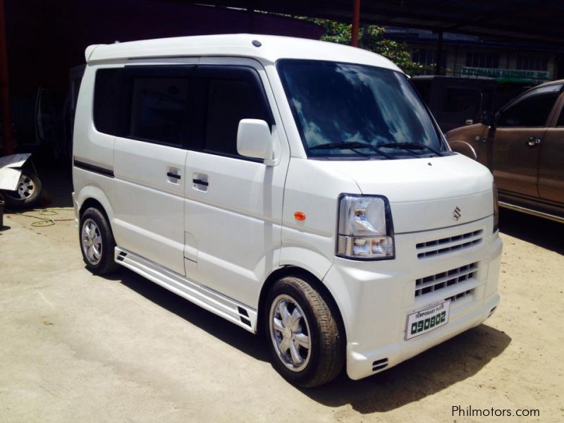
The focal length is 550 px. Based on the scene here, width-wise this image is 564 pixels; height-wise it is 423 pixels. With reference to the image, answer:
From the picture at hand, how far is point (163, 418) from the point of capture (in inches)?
124

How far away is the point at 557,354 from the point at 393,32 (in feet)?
116

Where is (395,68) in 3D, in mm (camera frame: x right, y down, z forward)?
(909, -1153, 4418)

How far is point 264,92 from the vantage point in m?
3.59

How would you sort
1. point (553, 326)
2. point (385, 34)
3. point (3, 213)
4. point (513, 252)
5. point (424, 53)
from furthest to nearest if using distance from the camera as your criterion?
point (424, 53) > point (385, 34) > point (3, 213) > point (513, 252) > point (553, 326)

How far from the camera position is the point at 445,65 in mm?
40062

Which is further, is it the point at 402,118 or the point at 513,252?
the point at 513,252

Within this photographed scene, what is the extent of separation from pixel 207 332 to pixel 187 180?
1.21 meters

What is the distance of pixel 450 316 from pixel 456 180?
872mm

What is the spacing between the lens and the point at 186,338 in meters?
4.22

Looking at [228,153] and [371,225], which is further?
[228,153]

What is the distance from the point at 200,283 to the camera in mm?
4176

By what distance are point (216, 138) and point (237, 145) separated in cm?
52

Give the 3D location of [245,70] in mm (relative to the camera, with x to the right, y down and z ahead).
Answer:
(-246, -952, 3723)

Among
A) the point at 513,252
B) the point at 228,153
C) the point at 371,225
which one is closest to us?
the point at 371,225

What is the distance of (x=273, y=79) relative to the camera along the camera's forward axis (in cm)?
355

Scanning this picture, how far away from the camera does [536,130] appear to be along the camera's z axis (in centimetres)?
679

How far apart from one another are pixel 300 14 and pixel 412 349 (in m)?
14.1

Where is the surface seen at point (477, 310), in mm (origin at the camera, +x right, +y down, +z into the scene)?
(1340, 678, 3766)

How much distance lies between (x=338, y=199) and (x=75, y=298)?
2.99 metres

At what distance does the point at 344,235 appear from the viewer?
3096 millimetres

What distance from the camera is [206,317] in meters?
4.66
